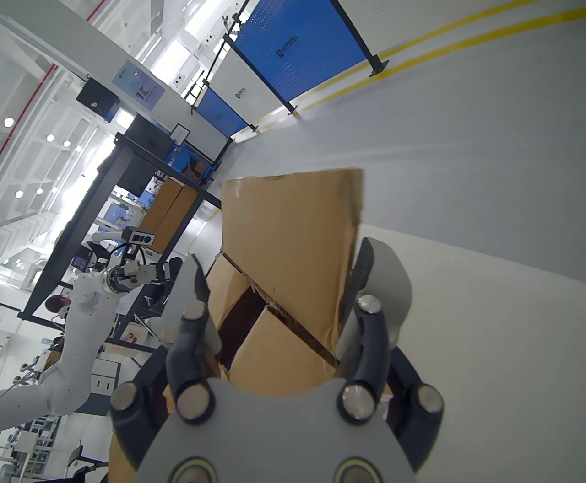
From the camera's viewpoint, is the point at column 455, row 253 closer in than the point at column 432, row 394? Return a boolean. false
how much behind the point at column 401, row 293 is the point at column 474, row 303 142 mm
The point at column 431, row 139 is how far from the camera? 1050 mm
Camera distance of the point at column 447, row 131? 998 mm
